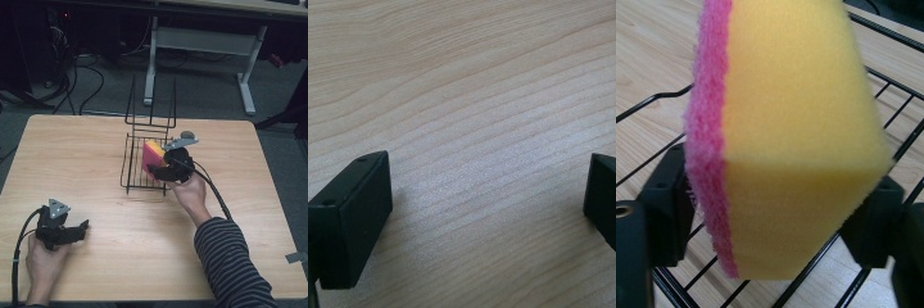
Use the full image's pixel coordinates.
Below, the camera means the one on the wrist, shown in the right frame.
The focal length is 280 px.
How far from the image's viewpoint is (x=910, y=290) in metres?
0.071

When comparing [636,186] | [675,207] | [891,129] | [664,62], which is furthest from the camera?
[664,62]

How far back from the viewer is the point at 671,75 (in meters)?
0.251

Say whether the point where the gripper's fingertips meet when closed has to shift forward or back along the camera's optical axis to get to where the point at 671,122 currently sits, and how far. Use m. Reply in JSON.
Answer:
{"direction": "forward", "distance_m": 0.107}

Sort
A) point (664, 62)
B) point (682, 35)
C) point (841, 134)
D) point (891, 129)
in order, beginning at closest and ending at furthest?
point (841, 134), point (891, 129), point (664, 62), point (682, 35)

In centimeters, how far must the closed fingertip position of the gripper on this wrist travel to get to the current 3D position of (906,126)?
16.3

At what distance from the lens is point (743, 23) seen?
4.3 cm

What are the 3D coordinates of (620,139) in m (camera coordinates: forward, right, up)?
(0.208, -0.118, 0.012)

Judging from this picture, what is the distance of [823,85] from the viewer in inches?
1.50

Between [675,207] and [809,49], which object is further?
[675,207]

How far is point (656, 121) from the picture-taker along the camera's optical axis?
0.220 metres

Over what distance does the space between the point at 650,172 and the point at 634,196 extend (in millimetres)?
21

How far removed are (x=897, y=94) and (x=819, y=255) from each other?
15.8cm

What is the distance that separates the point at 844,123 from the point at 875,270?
0.523 ft

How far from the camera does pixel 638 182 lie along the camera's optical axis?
0.620ft

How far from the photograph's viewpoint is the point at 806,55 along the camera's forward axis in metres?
0.040

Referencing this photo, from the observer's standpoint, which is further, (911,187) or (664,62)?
(664,62)

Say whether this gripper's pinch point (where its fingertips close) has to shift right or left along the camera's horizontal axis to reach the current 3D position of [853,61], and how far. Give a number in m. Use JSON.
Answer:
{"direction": "right", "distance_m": 0.017}

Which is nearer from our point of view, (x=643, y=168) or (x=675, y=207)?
(x=675, y=207)

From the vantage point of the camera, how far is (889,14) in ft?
4.913

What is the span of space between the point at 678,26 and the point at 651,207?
10.94 inches

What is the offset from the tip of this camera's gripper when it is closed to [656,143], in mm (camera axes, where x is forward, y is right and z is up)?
(96, -84, 15)

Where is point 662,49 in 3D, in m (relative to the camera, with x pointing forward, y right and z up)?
(0.271, -0.108, 0.106)

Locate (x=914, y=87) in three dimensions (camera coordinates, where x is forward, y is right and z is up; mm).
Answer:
(254, 123, 57)

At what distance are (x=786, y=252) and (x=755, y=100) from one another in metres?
0.044

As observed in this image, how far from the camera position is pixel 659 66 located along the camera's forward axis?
0.844ft

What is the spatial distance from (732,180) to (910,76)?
0.888 ft
